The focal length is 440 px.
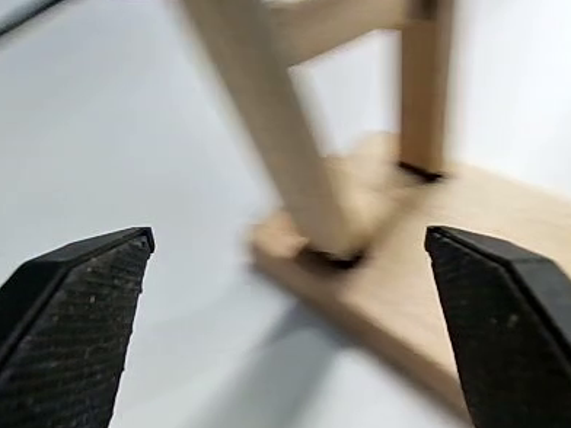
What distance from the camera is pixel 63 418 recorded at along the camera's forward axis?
0.211 ft

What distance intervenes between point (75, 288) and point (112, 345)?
1.9 cm

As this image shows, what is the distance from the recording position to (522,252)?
2.93 inches

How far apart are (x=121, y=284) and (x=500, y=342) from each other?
0.068 m

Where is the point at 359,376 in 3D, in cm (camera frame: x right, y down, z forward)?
(3.5, 7.9, 21.5)

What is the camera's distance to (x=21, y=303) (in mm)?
61

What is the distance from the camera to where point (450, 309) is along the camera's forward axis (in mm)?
90

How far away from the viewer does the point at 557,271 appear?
6.8cm

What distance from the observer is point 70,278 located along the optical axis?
0.221ft

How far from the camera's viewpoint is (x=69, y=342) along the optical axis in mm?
66

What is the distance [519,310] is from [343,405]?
0.161 m

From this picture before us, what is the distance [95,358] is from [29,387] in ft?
0.059

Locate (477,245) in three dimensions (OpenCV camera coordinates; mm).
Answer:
(35, 6, 81)

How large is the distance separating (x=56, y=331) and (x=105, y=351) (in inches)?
0.73

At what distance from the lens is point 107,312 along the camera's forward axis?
8.0 centimetres

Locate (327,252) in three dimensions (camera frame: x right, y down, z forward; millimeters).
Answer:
(21, 19, 220)

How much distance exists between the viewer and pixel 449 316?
0.297 feet
